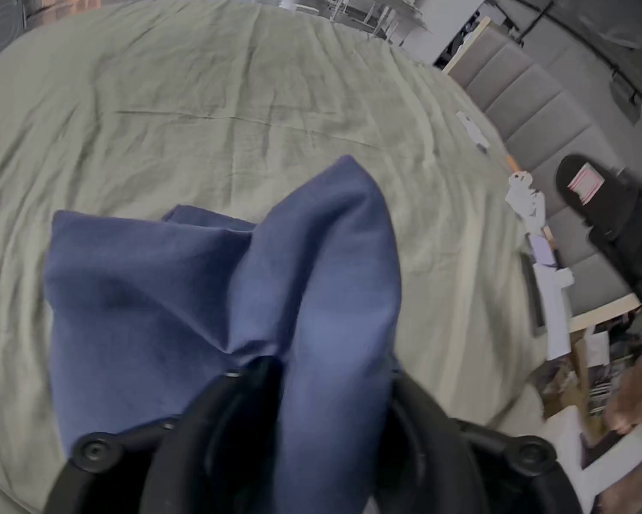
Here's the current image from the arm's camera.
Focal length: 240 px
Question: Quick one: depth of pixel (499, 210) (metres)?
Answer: Approx. 0.399 m

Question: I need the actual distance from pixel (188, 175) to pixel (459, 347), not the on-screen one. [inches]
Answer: Approx. 12.3 in

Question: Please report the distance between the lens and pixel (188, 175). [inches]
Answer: Approx. 7.0 in

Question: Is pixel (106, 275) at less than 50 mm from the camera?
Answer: No

